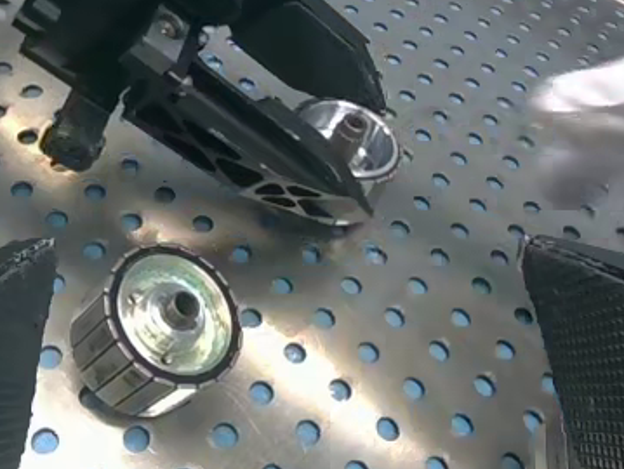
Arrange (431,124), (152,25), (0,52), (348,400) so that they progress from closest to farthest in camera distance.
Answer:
(152,25) < (348,400) < (0,52) < (431,124)

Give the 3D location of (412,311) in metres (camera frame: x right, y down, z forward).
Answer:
(0.030, 0.023, 0.218)

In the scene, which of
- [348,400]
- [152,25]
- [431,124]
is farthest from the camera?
[431,124]

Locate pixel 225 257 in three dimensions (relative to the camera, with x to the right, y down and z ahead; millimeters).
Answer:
(-26, 7, 207)

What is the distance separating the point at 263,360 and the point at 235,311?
0.083ft

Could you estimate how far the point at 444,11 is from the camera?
0.328 m

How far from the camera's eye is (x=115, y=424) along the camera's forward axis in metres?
0.168

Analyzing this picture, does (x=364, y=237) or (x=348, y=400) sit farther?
(x=364, y=237)

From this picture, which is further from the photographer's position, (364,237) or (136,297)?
(364,237)

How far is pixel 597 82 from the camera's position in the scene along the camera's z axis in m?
0.163

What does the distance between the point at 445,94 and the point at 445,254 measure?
83mm

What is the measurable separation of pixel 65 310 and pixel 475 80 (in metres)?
0.202

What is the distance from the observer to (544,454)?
18.4 centimetres

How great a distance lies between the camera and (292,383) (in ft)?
0.625

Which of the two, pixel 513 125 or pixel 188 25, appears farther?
pixel 513 125

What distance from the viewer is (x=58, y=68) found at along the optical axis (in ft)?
0.506

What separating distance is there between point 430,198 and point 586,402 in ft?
0.530

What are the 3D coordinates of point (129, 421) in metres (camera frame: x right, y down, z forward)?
(-0.045, 0.046, 0.169)

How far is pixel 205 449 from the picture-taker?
172 millimetres

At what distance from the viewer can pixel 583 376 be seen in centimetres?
9.4

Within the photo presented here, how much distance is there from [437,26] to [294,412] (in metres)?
0.203

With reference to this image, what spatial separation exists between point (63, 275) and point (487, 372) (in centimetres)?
12.5

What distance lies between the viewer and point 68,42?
14.7 centimetres
